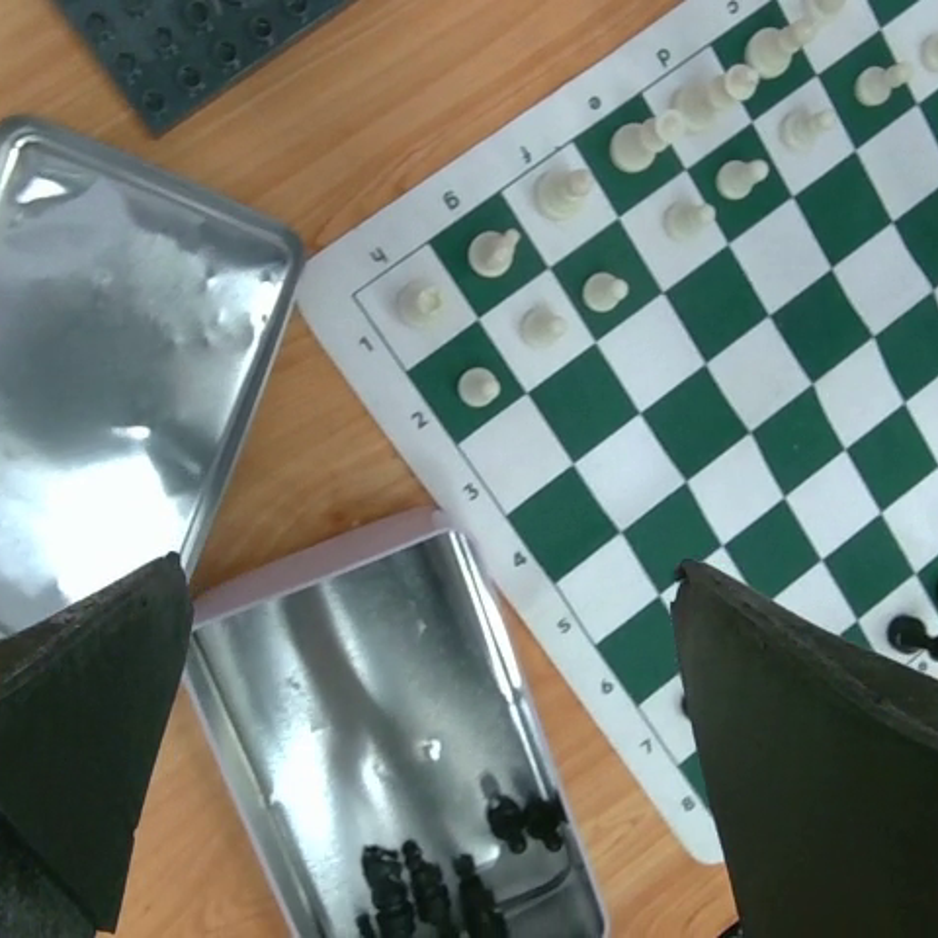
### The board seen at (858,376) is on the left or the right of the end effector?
Hmm, right.

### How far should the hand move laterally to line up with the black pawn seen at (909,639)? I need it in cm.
I'd say 22.5 cm right.

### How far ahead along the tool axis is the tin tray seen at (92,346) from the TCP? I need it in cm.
15.9 cm or so.

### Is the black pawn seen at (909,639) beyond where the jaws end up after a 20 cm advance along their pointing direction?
no

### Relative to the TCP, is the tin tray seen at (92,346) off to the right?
no

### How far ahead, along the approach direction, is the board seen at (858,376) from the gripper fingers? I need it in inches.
About 7.8 in, forward only.

